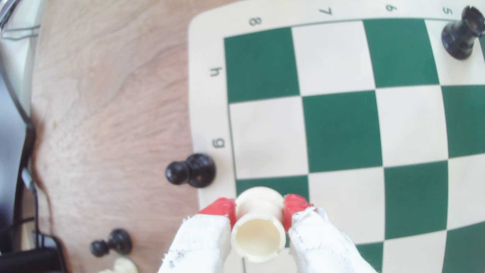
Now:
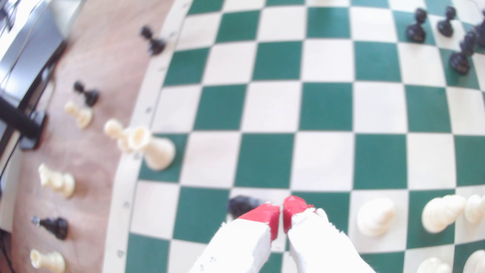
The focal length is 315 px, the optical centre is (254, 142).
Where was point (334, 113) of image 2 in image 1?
[472, 262]
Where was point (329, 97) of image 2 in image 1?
[472, 244]
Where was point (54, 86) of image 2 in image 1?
[46, 197]
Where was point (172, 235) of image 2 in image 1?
out of view
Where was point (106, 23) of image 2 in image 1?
[80, 89]
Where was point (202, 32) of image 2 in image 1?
[281, 136]
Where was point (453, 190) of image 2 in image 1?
out of view
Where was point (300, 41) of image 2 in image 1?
[446, 157]
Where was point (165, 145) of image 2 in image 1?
out of view
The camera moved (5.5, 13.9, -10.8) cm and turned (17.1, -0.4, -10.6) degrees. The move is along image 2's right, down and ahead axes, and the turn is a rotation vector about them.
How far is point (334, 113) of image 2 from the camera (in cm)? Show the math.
Same point in image 1: (472, 262)
Lens distortion: too large to triangulate
Depth ≈ 19.6 cm
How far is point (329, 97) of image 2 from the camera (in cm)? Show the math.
Same point in image 1: (472, 244)
Lens distortion: too large to triangulate
Depth ≈ 20.1 cm
